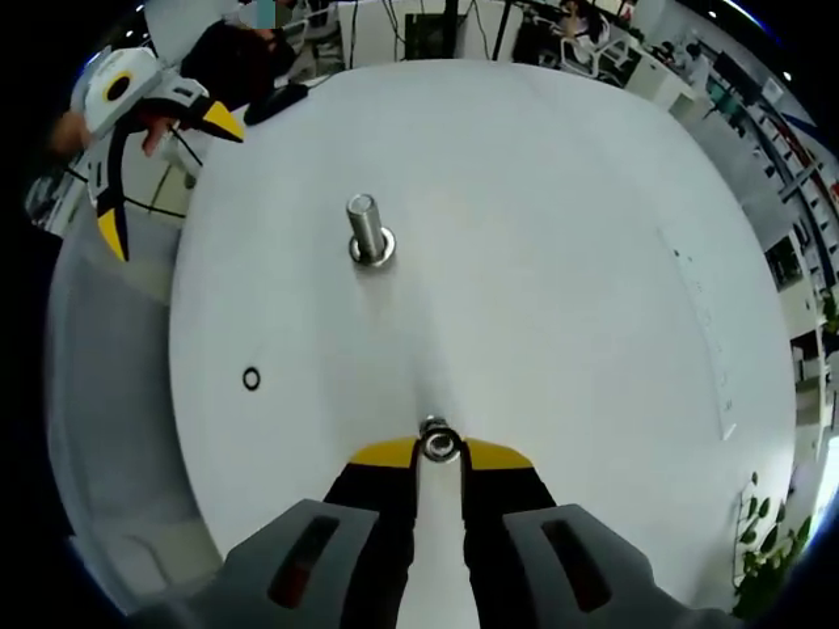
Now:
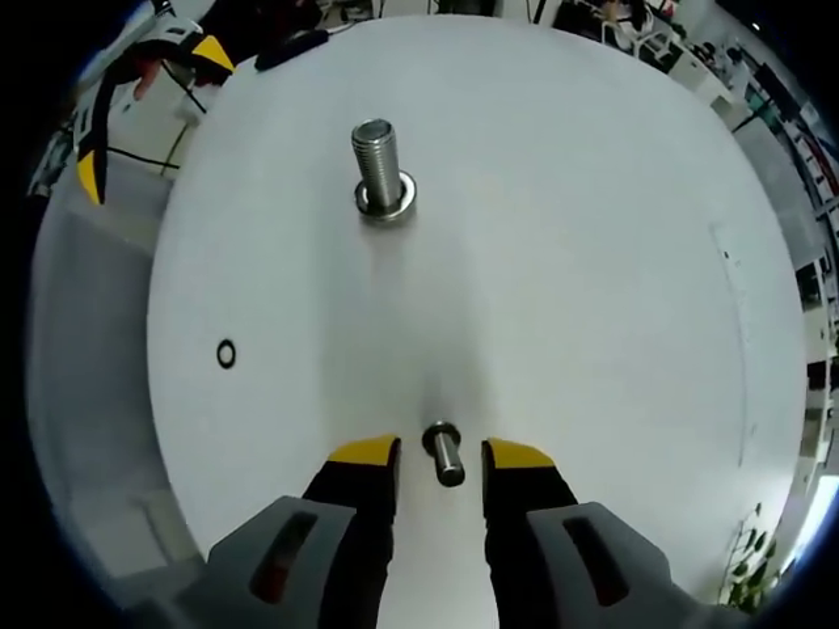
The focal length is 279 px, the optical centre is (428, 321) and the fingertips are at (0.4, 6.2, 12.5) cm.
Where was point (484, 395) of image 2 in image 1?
[464, 403]
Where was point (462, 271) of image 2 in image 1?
[436, 303]
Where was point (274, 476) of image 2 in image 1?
[297, 483]
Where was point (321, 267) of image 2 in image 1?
[326, 306]
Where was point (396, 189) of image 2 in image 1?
[380, 242]
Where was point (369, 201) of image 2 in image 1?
[360, 252]
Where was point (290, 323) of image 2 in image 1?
[304, 351]
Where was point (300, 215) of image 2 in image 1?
[304, 263]
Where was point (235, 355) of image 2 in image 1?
[259, 379]
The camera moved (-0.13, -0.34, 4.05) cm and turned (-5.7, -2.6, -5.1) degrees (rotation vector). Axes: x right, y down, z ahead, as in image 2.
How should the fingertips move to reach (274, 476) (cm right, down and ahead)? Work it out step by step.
Same point in image 1: (297, 483)
Lens distortion: large, but it mostly cancels out here
Without the rotation = (297, 483) rotated by (5.7, 2.6, 5.1) degrees = (306, 434)
Disparity in y = 434 - 476 = -42 px
Pixels from centre = 434 - 321 = 113 px
Depth = (focal length * move down - pixels from centre * move ahead) / disparity = (279 * (-0.34) - 113 * 4.05) / (-42) = (-94.86 - 457.65) / (-42) = -552.51 / (-42) = 13.2 cm
Right of the camera ≈ -9.4 cm
Down from the camera ≈ 9.5 cm
Offset = (right, down, depth) - fingertips = (-9.4, 9.5, 13.2) - (0.4, 6.2, 12.5) = (-9.8, 3.3, 0.7) cm
Would the fingertips close on that exact spot? no
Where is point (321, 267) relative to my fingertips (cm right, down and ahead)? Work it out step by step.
Same point in image 1: (326, 306)
Lens distortion: small
Without the rotation = (326, 306) rotated by (5.7, 2.6, 5.1) degrees = (342, 270)
Disparity in x = 342 - 321 = 21 px
Pixels from centre = 342 - 428 = -86 px
Depth = (focal length * move right - pixels from centre * move ahead) / disparity = (279 * (-0.13) - (-86) * 4.05) / 21 = (-36.27 - (-348.3)) / 21 = 312.03 / 21 = 14.9 cm
Right of the camera ≈ -6.1 cm
Down from the camera ≈ -3.0 cm
Offset = (right, down, depth) - fingertips = (-6.1, -3.0, 14.9) - (0.4, 6.2, 12.5) = (-6.5, -9.2, 2.4) cm
Would the fingertips close on that exact spot? no
